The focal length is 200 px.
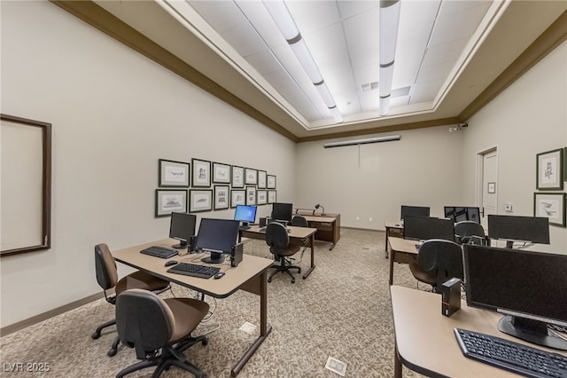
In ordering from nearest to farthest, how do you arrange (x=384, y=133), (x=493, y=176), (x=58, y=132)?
(x=58, y=132) < (x=493, y=176) < (x=384, y=133)

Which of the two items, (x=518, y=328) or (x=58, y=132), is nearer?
(x=518, y=328)

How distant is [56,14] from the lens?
218 centimetres

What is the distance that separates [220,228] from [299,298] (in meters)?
1.49

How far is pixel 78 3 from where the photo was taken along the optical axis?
2250 millimetres

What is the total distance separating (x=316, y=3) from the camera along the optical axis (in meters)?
2.49

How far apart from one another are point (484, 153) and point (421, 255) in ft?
13.3

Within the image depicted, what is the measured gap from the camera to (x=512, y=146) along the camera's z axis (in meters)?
3.40

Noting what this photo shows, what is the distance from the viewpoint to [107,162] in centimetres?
255

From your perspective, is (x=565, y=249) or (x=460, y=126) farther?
(x=460, y=126)

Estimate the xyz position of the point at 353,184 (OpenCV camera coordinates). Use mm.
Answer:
(2372, -166, 6863)

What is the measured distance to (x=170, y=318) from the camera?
3.93 feet

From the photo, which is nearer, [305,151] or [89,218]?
[89,218]

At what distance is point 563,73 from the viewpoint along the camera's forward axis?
244cm

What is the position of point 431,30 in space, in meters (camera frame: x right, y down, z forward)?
(2.13, -2.28, 2.89)

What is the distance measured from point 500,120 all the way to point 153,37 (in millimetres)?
6014

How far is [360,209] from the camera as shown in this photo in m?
6.74

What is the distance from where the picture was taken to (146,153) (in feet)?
9.77

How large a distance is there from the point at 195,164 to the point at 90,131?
149 centimetres

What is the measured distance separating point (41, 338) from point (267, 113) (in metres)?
5.25

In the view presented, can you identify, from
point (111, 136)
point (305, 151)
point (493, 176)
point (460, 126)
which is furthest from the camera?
point (305, 151)

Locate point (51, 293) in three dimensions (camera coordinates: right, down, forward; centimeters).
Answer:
(-248, 111, 215)

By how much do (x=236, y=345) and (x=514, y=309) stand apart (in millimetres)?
1998
